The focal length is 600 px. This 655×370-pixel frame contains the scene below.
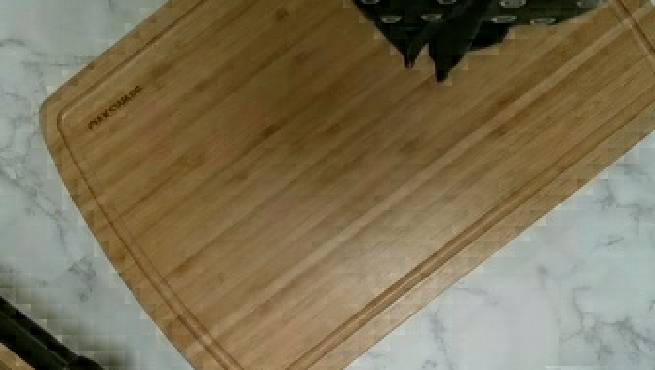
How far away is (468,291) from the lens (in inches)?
17.95

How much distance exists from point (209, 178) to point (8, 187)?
0.533 ft

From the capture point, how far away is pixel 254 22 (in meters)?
0.468

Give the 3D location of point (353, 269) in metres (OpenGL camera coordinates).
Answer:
(0.020, -0.063, -0.451)

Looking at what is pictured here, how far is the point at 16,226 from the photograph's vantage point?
471mm

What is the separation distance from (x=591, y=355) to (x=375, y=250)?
0.571ft

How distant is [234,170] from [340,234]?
95 mm

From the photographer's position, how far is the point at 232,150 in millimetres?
462

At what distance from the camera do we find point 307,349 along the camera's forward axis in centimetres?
45.0

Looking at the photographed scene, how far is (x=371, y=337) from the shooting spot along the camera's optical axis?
0.449m

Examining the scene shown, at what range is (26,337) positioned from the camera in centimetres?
37.9

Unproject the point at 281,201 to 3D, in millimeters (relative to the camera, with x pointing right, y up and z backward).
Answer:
(-35, -13, -457)

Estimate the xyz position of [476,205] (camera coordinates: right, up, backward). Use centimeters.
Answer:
(11.1, -1.5, -45.0)

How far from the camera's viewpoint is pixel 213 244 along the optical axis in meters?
0.458

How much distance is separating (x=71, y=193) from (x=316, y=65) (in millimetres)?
216

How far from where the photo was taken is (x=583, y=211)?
1.490 ft

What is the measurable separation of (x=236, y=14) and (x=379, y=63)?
11.9 centimetres

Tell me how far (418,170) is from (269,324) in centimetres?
16.0
